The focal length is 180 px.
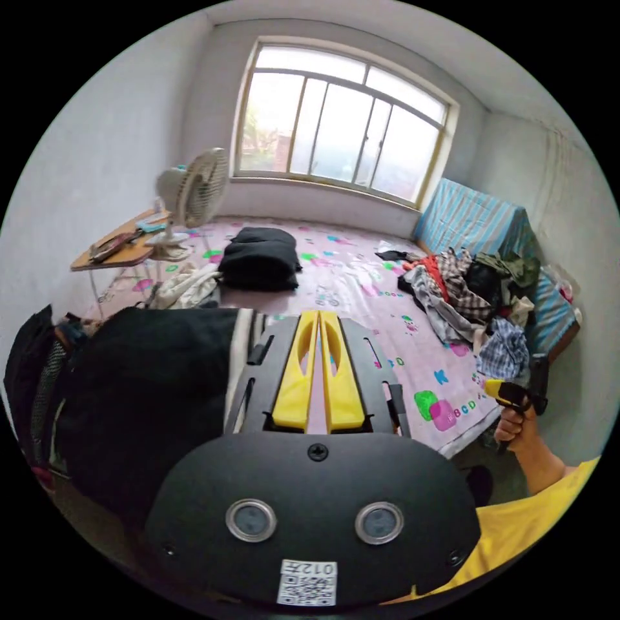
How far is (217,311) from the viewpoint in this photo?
0.302m

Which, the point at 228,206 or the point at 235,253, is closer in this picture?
the point at 235,253

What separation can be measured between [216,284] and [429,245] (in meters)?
2.405

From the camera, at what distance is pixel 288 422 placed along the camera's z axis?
0.204ft

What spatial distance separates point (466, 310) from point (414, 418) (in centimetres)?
87.7

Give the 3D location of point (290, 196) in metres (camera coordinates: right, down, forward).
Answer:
(-0.246, -1.372, 1.824)

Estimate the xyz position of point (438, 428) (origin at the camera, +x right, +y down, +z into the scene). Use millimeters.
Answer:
(506, 449, 534)

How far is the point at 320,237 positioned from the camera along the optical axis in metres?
1.708

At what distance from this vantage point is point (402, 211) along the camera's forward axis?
201.4 cm

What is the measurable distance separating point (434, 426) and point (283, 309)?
33.92 inches

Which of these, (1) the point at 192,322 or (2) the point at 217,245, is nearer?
(1) the point at 192,322

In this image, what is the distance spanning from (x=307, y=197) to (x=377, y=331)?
1.784 m

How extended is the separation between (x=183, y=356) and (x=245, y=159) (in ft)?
7.819

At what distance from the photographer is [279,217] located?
6.564ft

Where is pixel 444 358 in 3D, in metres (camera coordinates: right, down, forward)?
(0.716, 0.230, 0.816)

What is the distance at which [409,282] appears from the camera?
123.0 centimetres

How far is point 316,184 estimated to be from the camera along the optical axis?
1.754m

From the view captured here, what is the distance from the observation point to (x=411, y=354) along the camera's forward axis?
2.648 ft

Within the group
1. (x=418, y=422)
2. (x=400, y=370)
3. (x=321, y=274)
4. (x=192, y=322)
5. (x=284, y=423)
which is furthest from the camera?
(x=321, y=274)

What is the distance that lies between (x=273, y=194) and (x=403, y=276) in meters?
1.646

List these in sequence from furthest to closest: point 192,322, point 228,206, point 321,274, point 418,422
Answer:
point 228,206 → point 321,274 → point 418,422 → point 192,322

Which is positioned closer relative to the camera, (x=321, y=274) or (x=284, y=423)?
(x=284, y=423)

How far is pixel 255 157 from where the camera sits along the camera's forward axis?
1583 millimetres
